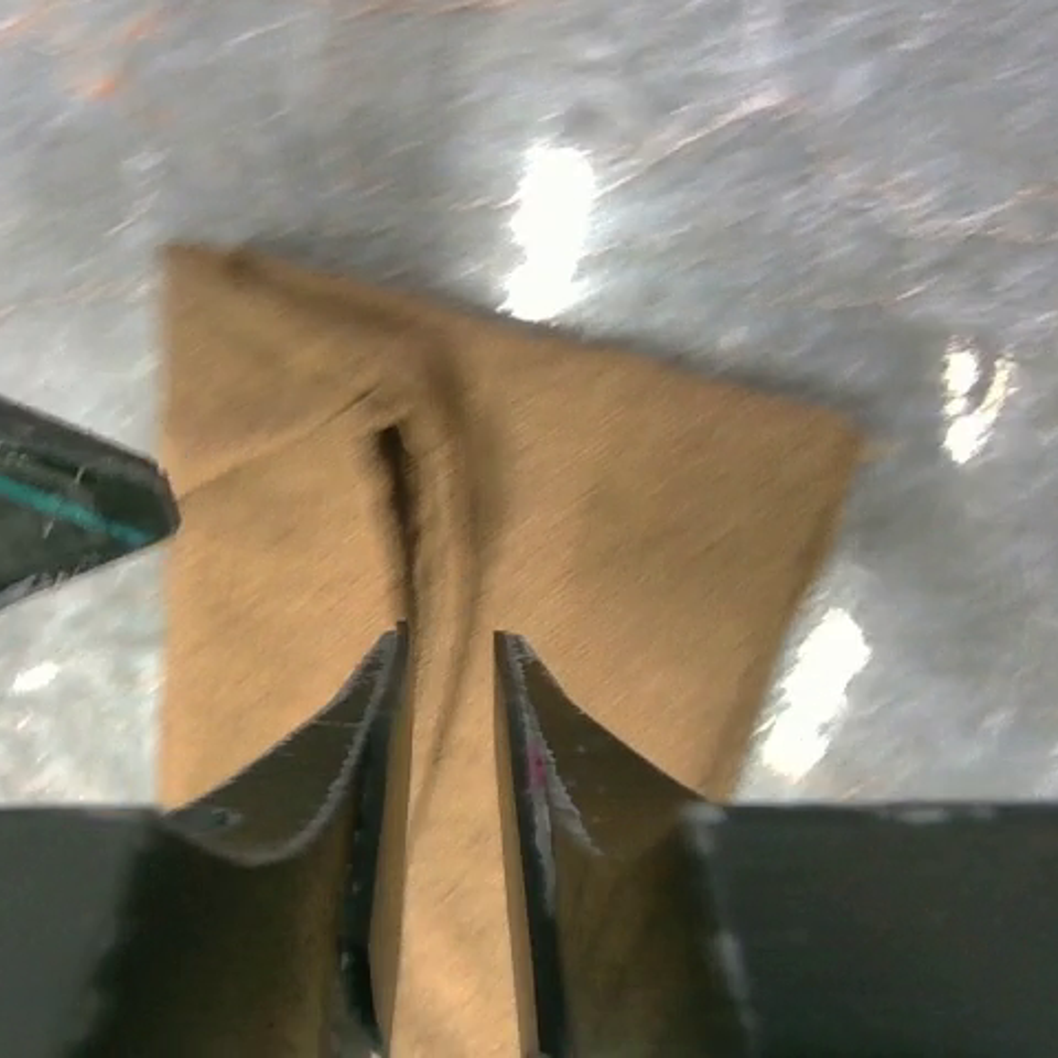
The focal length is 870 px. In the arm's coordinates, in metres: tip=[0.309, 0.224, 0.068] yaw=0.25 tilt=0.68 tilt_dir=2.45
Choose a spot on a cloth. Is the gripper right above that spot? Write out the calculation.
Cloth: pixel (386, 457)
Spot straight below the gripper: (550, 557)
Error right in the picture ≈ -0.038 m
Error up in the picture ≈ 0.020 m
Picture right, in the arm's axes = (cos(yaw), sin(yaw)) = (cos(0.25), sin(0.25)) = (0.969, 0.247)
Picture up, in the arm's axes = (-sin(yaw), cos(yaw)) = (-0.247, 0.969)
Move = error right · picture right + error up · picture up = -0.038 · (0.969, 0.247) + 0.020 · (-0.247, 0.969) = (-0.042, 0.010) m
New position = tip + move = (0.309, 0.224) + (-0.042, 0.010) = (0.267, 0.234) m
Distance to move = √((-0.042)² + 0.010²) = 0.043 m
Lined up (within 0.02 m)? 0.043 ≥ 0.02, so no
